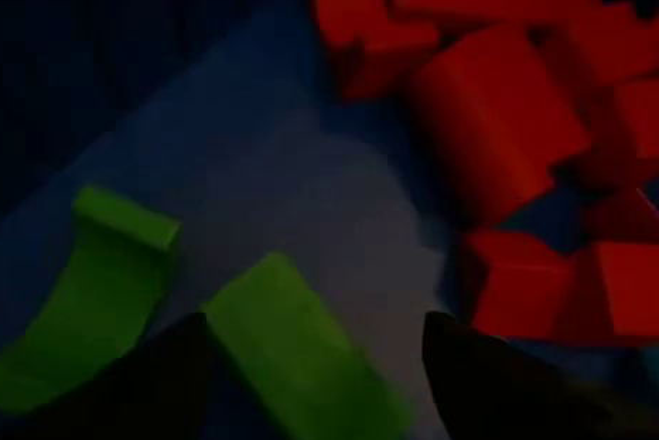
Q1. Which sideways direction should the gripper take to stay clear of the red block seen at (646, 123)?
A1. left

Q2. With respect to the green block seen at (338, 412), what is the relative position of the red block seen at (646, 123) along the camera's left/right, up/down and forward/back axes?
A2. right by 121 mm, up by 90 mm and forward by 47 mm

